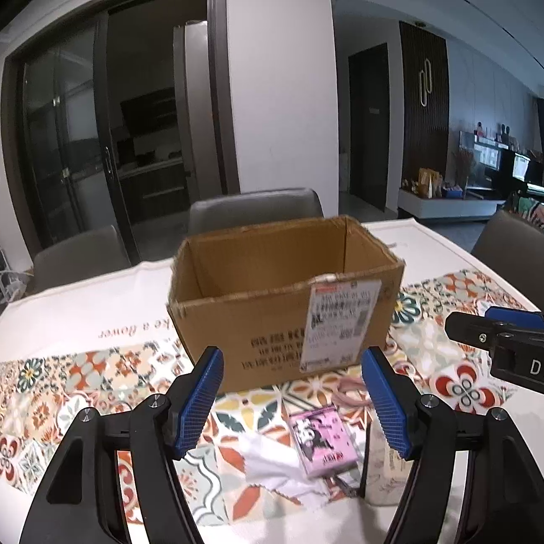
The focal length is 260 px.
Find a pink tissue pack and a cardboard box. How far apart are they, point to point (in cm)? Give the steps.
Pink tissue pack: at (327, 450), depth ≈ 20.5 cm
Cardboard box: at (291, 299), depth ≈ 22.5 cm
Offset in the image plane ≈ 14.7 cm
Depth offset = 22.5 - 20.5 = 2.0 cm
Total distance = sqrt(offset in the image plane^2 + depth offset^2) = sqrt(14.7^2 + 2.0^2) = 14.8 cm
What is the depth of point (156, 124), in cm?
247.5
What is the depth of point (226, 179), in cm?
126.9
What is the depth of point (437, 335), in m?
0.35
